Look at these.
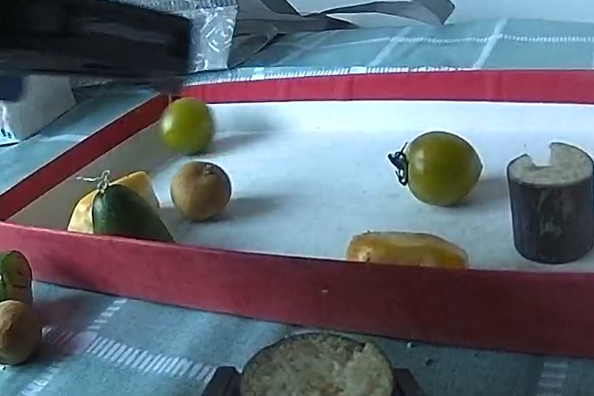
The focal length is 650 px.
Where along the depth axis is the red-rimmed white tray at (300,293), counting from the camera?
22.4 cm
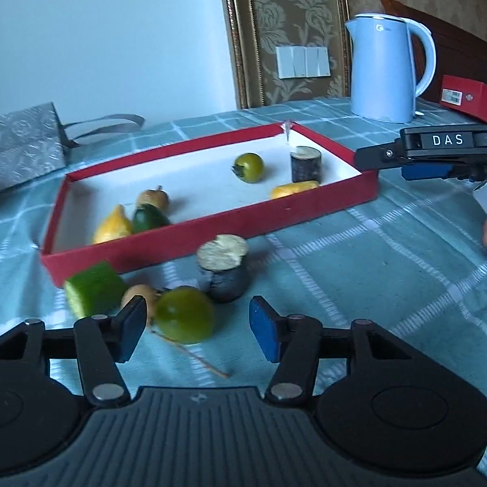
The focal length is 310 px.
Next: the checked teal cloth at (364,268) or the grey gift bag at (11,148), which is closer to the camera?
the checked teal cloth
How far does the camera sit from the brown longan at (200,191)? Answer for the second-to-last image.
31.2 cm
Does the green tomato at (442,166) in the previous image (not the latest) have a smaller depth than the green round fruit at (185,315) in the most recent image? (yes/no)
no
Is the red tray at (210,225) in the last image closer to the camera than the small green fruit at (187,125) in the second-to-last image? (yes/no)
yes
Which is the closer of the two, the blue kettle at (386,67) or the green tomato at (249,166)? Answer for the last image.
the green tomato
